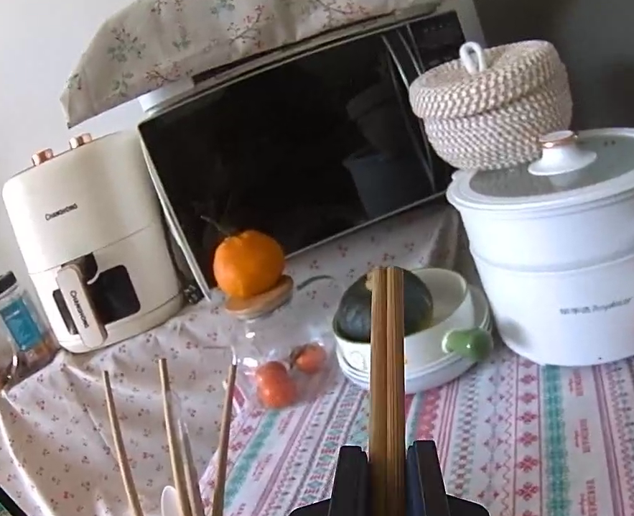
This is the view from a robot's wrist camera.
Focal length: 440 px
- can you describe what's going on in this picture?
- it's a kitchen surface covered with patterned cloths, with a few appliances and a big white lidded pot around the back. there's a clear jar, an orange fruit and a bowl with a dark green round thing in it. a black gripper is holding some wooden chopsticks up front.
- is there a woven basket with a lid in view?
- yes, there's a woven lidded basket near the top right.
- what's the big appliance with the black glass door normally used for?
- heating up food
- depth check: the white pot at (570, 270) vs the air fryer at (89, 234), which is farther
- The air fryer.
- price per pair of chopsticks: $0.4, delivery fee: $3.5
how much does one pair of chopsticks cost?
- $0.4 a pair
